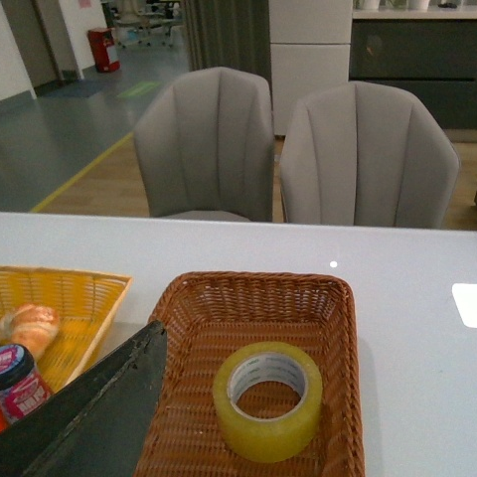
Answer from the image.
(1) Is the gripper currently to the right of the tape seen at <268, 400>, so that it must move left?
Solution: Yes.
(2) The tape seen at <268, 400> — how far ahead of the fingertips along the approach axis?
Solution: Close to 22.7 cm.
